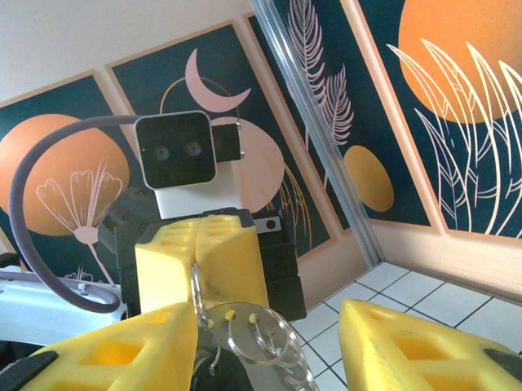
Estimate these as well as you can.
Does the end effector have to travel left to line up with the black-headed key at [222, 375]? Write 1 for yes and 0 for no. 1
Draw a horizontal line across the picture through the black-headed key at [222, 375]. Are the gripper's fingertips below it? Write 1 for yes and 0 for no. 0
